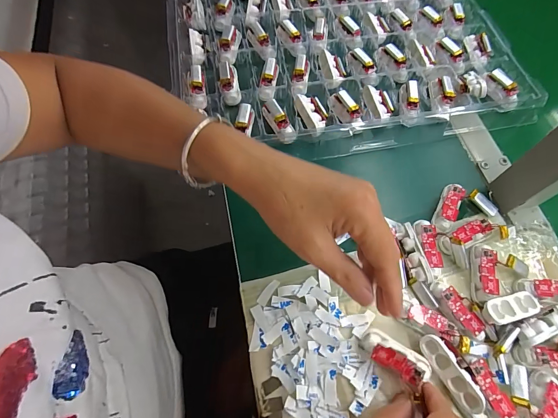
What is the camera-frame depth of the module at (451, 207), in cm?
35.7
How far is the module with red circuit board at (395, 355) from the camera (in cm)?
28.1
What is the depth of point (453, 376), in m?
0.272
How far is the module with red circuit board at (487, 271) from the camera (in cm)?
32.5
